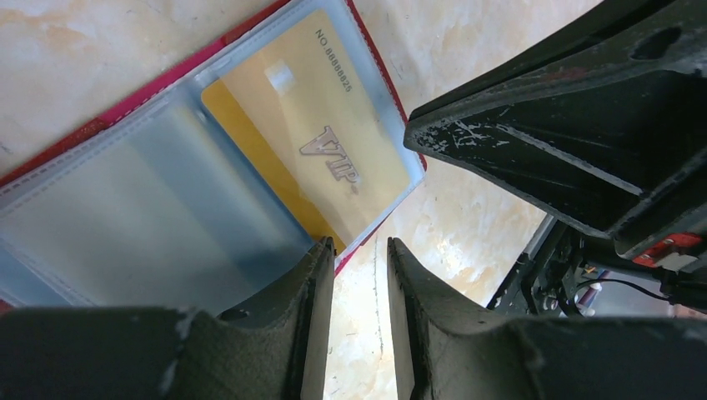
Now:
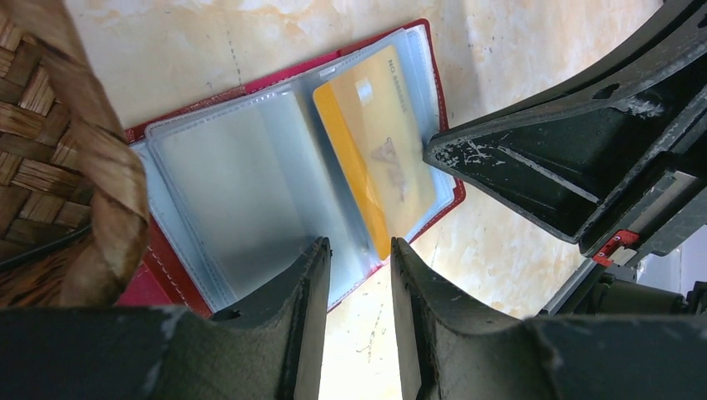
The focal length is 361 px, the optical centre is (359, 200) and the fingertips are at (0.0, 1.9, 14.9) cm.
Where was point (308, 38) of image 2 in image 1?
[97, 43]
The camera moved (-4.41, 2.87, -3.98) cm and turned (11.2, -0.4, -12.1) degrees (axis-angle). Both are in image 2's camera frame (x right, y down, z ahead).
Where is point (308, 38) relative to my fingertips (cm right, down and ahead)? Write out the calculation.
Match in image 1: (97, 43)
Lens distortion: small
With the camera's turn undone = (97, 43) rotated by (-11.2, 0.4, 12.1) degrees = (148, 75)
Shift in x = 148 - 308 = -160 px
Pixels from centre = 148 - 359 = -211 px
Depth = (focal length × move right - pixels from centre × move ahead) / shift = (361 × (-4.41) - (-211) × (-3.98)) / (-160) = (-1592.01 - 839.78) / (-160) = -2431.79 / (-160) = 15.2 cm
Right of the camera = (x - centre x) × depth / focal length = (308 - 359) × 15.2 / 361 = -2.1 cm
Down from the camera = (y - centre y) × depth / focal length = (38 - 200) × 15.2 / 361 = -6.8 cm
From the fingertips = (right, down, depth) - fingertips = (-2.1, -6.8, 15.2) - (0.0, 1.9, 14.9) = (-2.1, -8.7, 0.3) cm
Between the fingers? no
